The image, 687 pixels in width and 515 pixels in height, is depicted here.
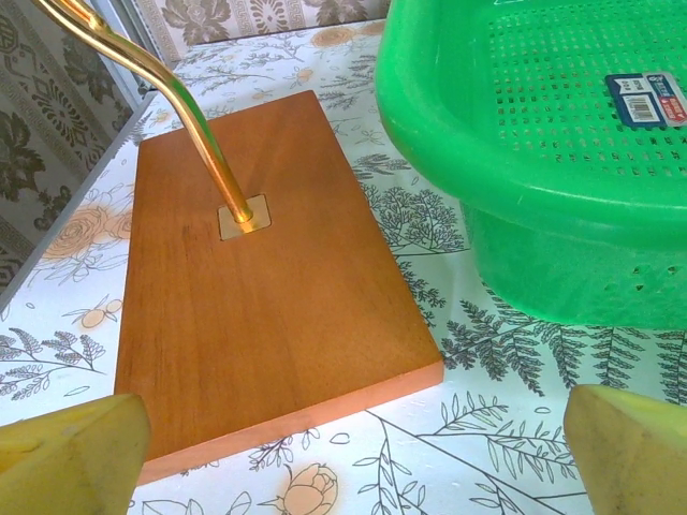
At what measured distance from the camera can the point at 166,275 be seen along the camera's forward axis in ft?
0.628

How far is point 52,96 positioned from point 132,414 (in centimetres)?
37.0

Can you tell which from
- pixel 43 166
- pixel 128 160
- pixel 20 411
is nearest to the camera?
pixel 20 411

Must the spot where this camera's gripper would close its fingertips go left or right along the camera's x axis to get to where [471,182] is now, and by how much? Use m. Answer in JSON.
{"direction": "right", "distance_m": 0.024}

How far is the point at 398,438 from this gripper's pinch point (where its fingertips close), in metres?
0.063

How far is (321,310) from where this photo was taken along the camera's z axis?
165mm

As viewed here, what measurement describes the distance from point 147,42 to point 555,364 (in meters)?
0.466

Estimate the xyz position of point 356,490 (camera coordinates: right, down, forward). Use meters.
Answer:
(0.003, 0.077, 0.138)

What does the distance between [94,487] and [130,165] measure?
0.260m

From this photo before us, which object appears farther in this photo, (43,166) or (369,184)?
(43,166)

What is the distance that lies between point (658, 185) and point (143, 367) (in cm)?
17.1

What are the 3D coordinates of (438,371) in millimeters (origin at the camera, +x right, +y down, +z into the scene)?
(32, 40, 149)

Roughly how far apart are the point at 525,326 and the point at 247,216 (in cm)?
13.4

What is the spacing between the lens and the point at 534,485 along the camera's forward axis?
0.131 meters

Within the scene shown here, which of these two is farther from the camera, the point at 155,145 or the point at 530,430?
the point at 155,145

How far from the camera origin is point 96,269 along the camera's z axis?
22.7 centimetres

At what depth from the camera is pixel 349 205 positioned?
20.1 centimetres

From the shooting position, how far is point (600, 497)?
8.3 centimetres

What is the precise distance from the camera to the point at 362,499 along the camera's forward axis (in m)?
0.136

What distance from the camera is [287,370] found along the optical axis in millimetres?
152

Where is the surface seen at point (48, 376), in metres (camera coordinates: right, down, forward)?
(-0.135, 0.053, 0.188)

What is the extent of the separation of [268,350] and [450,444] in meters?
0.073

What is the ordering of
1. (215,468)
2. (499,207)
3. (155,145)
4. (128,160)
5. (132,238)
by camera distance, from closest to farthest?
(499,207) < (215,468) < (132,238) < (155,145) < (128,160)

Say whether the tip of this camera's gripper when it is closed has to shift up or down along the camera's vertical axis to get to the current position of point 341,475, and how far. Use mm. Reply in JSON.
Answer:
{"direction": "down", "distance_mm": 40}

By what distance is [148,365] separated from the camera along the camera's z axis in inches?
6.38

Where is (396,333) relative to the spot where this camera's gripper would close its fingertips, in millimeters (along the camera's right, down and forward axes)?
(16, -7, 60)
